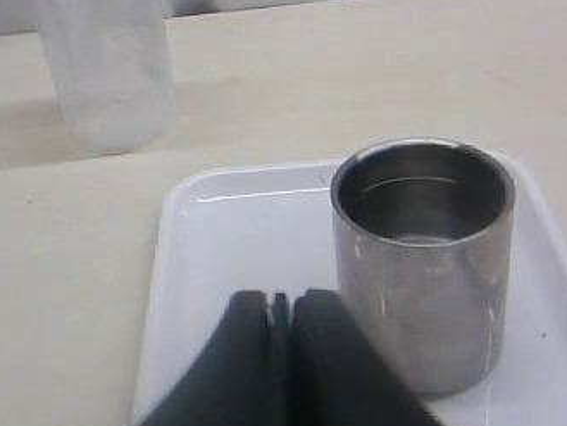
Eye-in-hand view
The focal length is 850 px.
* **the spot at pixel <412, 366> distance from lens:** 0.332 meters
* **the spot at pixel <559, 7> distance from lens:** 0.627 meters
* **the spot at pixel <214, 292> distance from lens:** 0.401 meters
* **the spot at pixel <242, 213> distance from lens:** 0.450 meters
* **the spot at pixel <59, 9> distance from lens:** 0.456 meters
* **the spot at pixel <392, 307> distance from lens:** 0.320 meters
